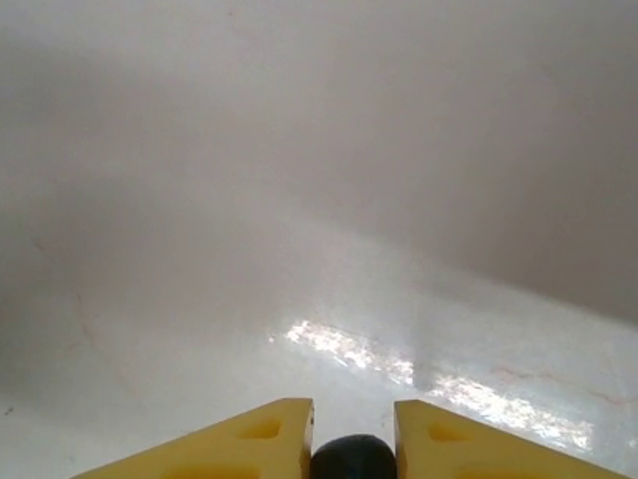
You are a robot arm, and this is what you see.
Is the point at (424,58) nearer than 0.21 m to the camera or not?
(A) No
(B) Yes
(B)
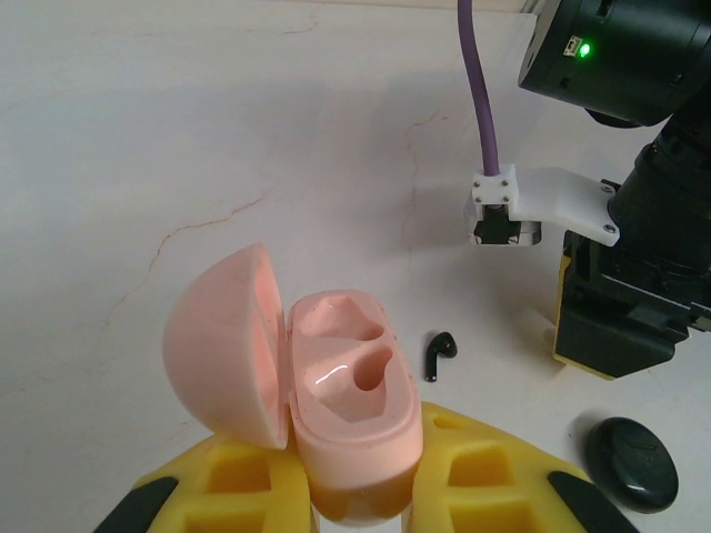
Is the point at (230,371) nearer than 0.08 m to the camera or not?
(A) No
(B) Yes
(B)
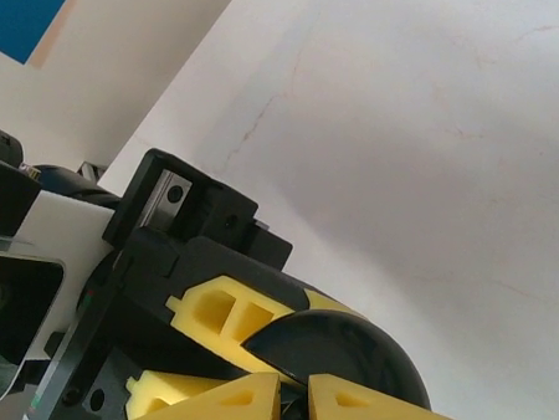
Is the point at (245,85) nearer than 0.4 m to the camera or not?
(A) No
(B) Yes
(A)
